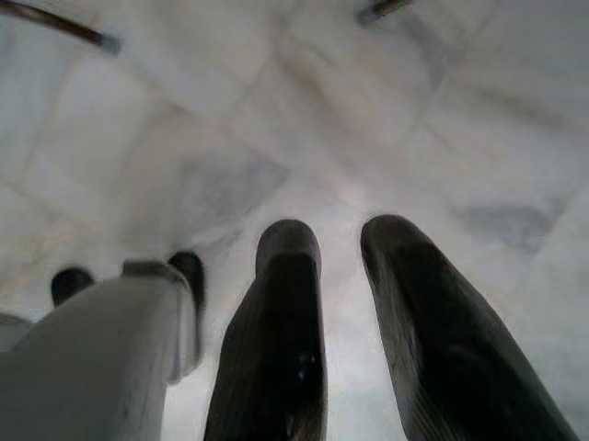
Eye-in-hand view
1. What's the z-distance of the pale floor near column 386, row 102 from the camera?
Approximately 642 mm.
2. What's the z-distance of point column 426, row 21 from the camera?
Approximately 645 mm.
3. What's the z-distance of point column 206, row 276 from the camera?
Approximately 628 mm.
